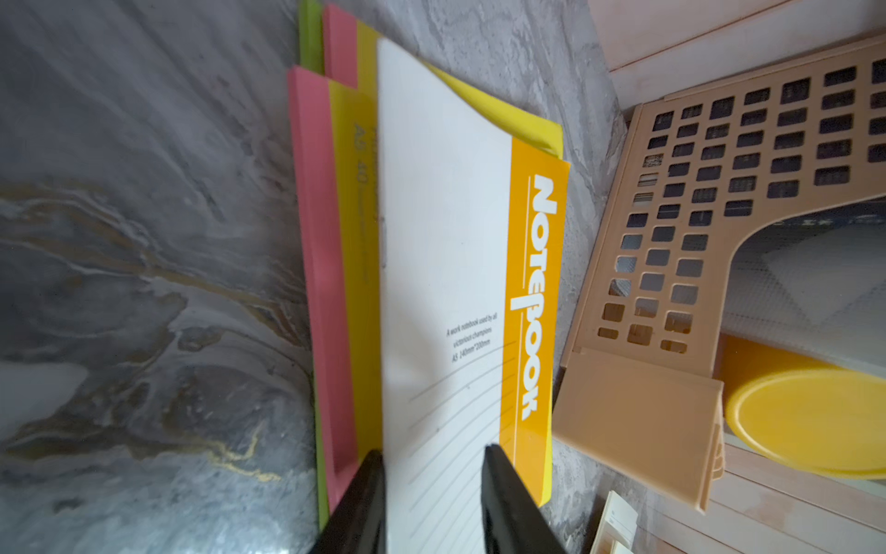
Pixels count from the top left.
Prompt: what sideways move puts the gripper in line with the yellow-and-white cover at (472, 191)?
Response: Right by 1.3 cm.

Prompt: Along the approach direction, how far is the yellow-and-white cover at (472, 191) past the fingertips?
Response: 5.0 cm.

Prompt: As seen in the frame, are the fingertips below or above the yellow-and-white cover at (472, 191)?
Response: Below.

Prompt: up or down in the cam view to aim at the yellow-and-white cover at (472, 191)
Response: Up.

